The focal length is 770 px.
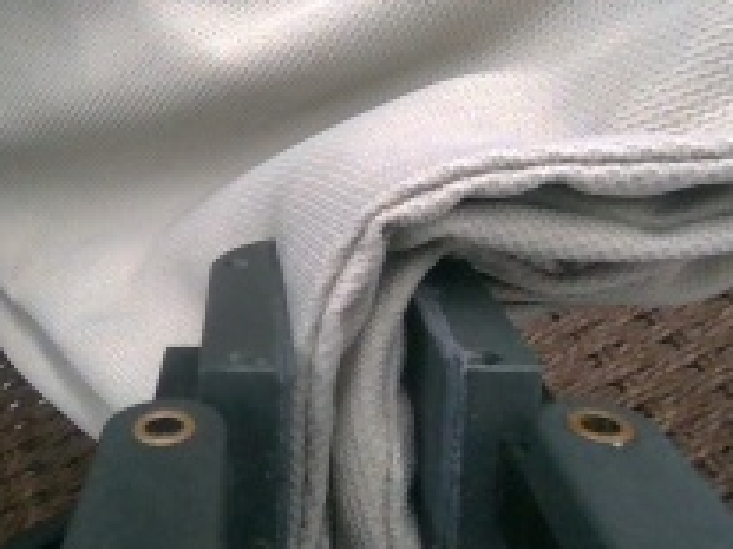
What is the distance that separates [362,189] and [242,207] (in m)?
0.021

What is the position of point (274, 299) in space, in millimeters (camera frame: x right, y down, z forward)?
(-10, 3, 83)

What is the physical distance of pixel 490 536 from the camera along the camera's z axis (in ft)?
0.261

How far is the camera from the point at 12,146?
0.403 feet

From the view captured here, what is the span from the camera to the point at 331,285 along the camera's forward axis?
0.080 m

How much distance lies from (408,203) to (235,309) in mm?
21

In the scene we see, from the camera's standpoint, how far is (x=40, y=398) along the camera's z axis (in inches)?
11.15

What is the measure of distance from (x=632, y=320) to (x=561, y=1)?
0.712ft

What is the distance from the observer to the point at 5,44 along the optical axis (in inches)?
4.87

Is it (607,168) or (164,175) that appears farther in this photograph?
(164,175)

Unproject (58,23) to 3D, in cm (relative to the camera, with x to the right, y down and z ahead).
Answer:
(-4.9, -4.0, 11.7)

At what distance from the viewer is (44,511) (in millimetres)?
249

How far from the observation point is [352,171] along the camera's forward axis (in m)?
0.086

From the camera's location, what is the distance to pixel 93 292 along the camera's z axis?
120 millimetres

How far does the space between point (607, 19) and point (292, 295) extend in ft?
0.147

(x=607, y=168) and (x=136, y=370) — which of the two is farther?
(x=136, y=370)

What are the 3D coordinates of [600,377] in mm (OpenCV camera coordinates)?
(77, 34, 271)

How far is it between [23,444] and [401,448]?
0.756 feet

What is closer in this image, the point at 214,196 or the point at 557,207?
the point at 557,207

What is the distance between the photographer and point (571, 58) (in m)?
0.086

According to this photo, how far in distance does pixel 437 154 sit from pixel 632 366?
0.697 ft
